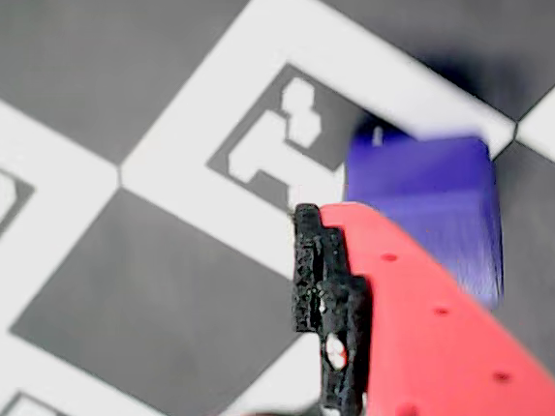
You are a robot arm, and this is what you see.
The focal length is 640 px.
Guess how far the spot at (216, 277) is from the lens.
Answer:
18.1 cm
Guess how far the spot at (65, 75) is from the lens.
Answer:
15.8 cm
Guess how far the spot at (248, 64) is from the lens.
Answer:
15.2 cm
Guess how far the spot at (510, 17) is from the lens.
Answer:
14.1 cm
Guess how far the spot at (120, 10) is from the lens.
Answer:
14.9 cm
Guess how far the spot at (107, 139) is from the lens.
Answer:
16.5 cm
